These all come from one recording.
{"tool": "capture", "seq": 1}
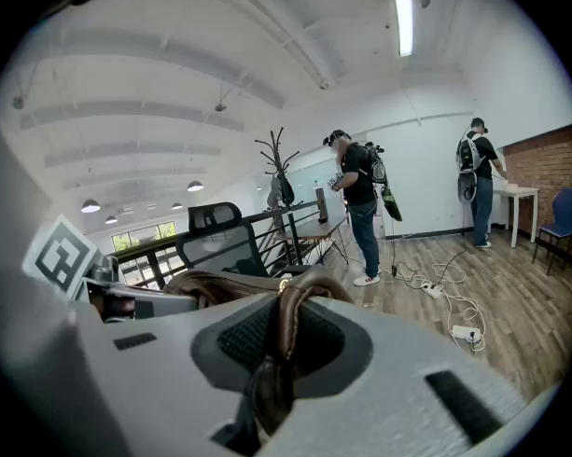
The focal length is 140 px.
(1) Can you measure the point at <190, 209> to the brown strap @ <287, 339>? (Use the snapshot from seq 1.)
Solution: 0.81 m.
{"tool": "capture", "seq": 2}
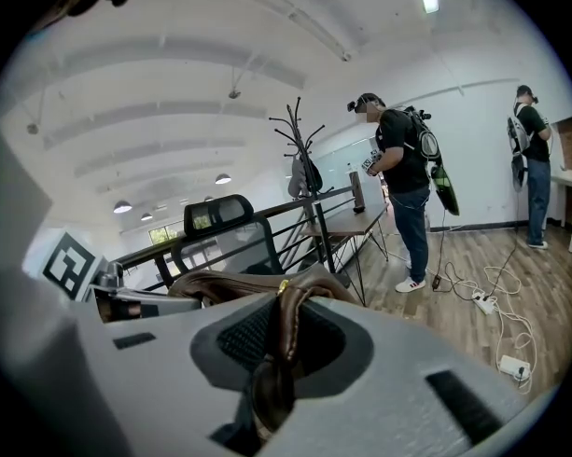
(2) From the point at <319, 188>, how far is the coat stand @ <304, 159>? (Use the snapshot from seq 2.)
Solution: 0.24 m.
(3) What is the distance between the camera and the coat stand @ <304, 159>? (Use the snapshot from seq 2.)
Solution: 0.92 m.
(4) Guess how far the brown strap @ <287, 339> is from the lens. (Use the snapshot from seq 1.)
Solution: 0.10 m.
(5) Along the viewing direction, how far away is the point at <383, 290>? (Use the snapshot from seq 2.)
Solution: 1.17 m.
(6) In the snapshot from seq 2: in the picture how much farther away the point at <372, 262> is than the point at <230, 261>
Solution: 1.04 m.
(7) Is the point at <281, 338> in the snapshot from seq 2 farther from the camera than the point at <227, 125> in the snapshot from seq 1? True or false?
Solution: False.
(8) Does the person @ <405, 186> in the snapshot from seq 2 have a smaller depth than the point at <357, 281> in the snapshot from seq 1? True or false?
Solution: True.
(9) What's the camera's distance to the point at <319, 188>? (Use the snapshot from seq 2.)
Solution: 0.97 m.
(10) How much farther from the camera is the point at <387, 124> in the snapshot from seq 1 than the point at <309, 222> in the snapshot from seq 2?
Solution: 0.37 m.
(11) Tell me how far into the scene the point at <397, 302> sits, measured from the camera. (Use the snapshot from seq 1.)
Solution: 1.02 m.
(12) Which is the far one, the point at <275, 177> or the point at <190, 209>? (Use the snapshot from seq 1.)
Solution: The point at <275, 177>.
